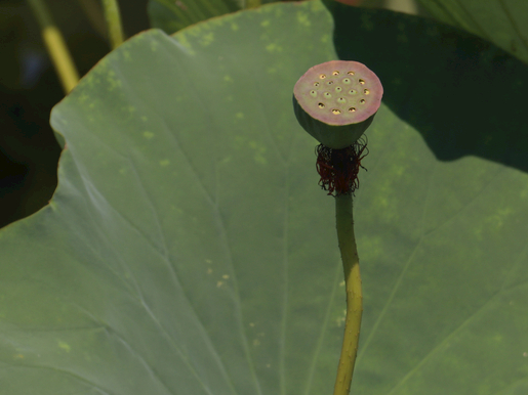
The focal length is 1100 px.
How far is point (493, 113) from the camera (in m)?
1.049
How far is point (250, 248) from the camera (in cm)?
100.4
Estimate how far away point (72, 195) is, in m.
0.937
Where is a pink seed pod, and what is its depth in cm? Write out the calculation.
Pixel: (337, 102)
Opposite edges: (303, 129), (372, 72)
Apparent size = sqrt((372 - 303)^2 + (129 - 72)^2) = 89 px
Physical size ≈ 6.0 cm
Depth = focal length * physical size / apparent size = 1100 * 6.0 / 89 = 74.2 cm
